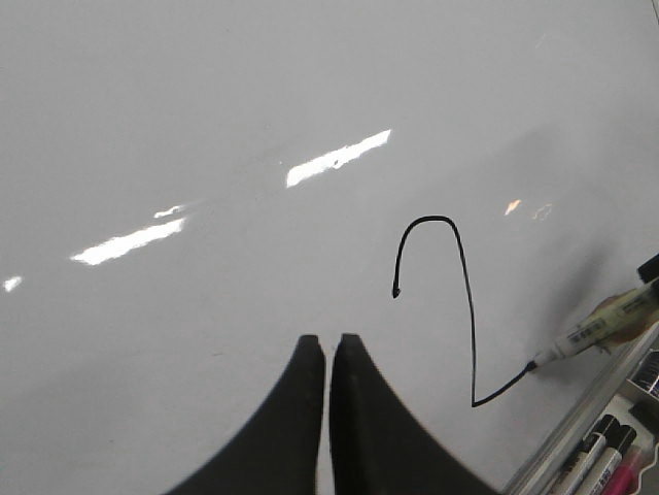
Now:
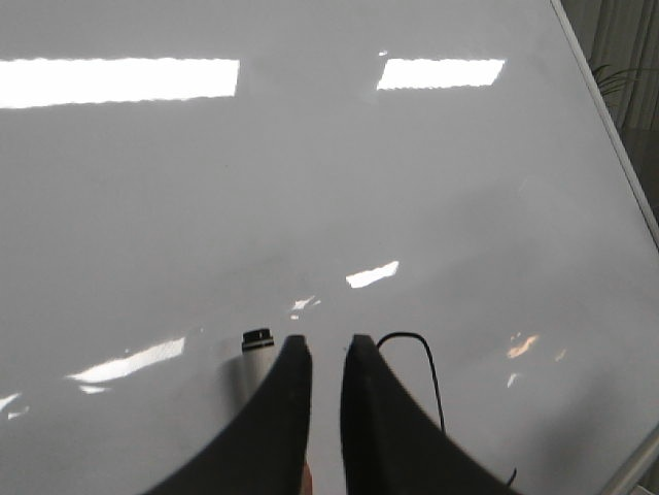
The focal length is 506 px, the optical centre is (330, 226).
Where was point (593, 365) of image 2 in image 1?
[620, 237]
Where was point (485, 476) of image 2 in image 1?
on the gripper
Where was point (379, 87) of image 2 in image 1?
out of view
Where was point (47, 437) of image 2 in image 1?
[83, 356]
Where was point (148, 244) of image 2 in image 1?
[162, 135]
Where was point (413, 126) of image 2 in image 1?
out of view
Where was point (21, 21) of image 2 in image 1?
out of view
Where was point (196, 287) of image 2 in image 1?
[221, 182]
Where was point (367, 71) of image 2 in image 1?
out of view
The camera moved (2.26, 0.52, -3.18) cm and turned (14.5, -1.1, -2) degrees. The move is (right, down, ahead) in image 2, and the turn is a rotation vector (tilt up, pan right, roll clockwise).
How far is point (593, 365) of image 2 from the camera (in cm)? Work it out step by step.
Same point in image 1: (620, 237)
Lens distortion: small
With the camera's turn undone = (620, 237) rotated by (-14.5, 1.1, 2) degrees = (643, 381)
Shift in x = 643 - 593 = 50 px
Pixels from centre = 643 - 330 = 313 px
Depth = (focal length * move right - pixels from centre * move ahead) / shift = (506 * 2.26 - 313 * (-3.18)) / 50 = (1143.56 - (-995.34)) / 50 = 2138.9 / 50 = 42.8 cm
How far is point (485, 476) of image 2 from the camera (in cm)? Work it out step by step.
Same point in image 1: it moves with the camera, so can't triangulate
Depth ≈ 6.6 cm
